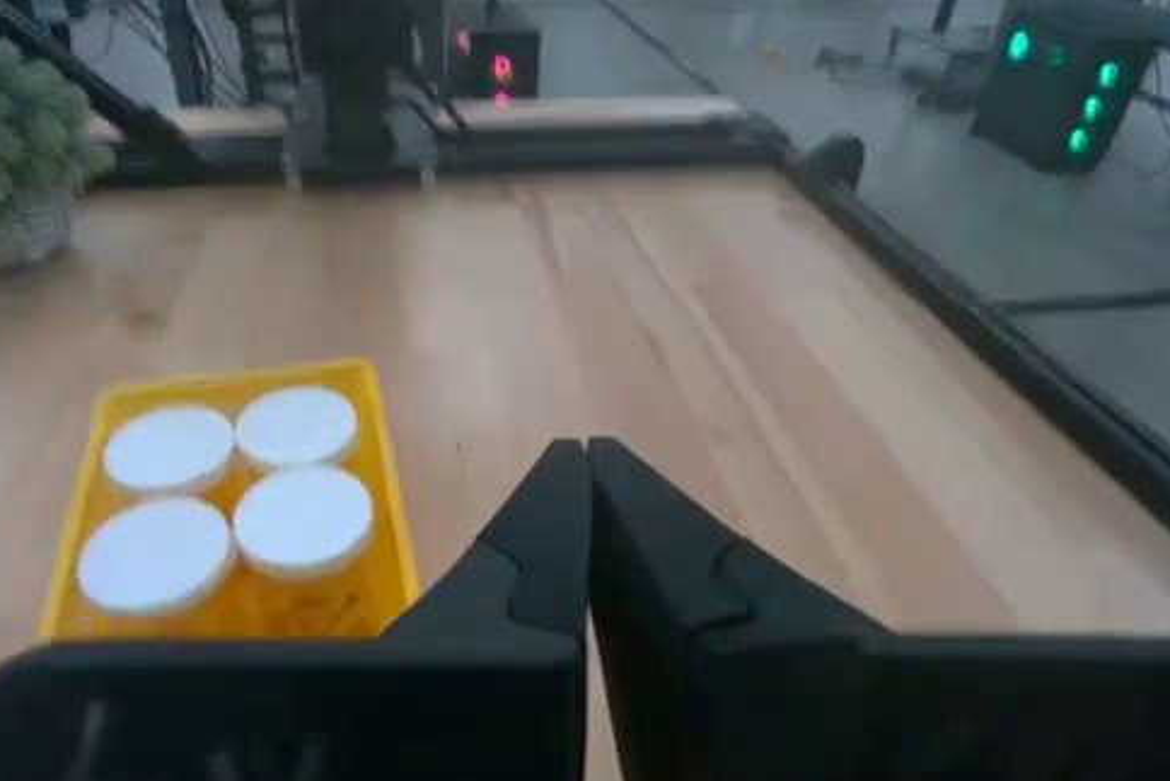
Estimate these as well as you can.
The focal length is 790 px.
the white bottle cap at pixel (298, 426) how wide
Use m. 0.044 meters
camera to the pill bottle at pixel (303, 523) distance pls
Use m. 0.254 meters
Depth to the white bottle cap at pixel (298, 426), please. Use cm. 29.3 centimeters
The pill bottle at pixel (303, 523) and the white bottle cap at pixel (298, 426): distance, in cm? 5.0 centimeters
